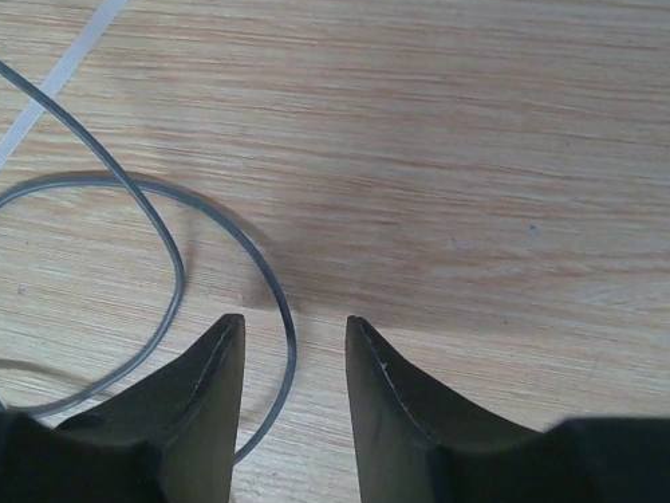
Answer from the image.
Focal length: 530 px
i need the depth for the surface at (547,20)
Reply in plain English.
Around 14 cm.
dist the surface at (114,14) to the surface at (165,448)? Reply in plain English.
Around 13 cm, point to point.
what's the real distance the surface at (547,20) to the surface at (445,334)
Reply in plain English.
About 9 cm apart.
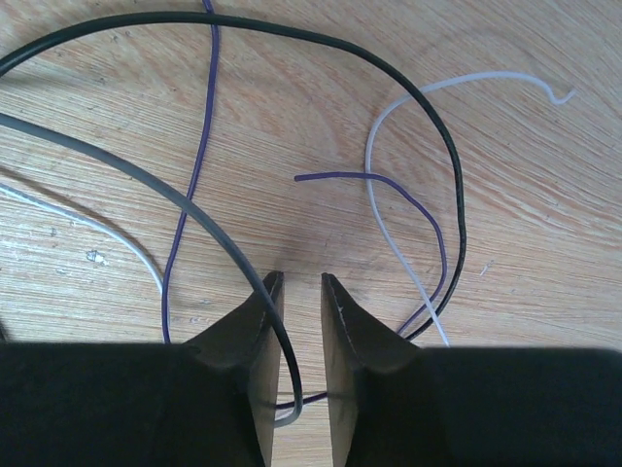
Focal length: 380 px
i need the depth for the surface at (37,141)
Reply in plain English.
Around 10 cm.
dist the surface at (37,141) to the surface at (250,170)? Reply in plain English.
Around 6 cm, point to point.
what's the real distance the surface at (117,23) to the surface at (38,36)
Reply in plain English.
About 2 cm apart.
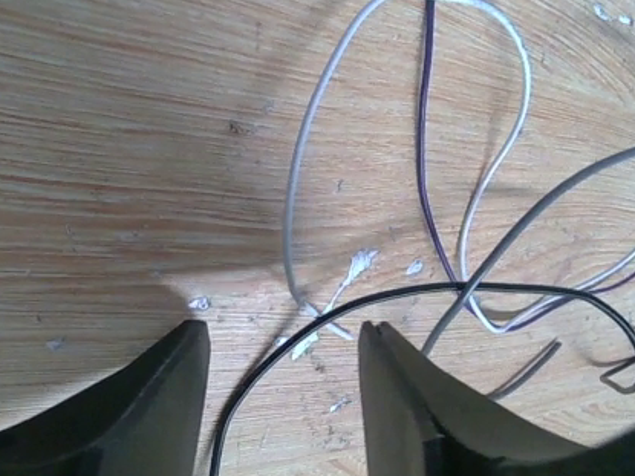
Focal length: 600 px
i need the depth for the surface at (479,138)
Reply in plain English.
Around 19 cm.
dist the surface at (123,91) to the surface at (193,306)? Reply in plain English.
Around 6 cm, point to point.
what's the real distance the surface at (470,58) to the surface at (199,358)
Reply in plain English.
About 11 cm apart.
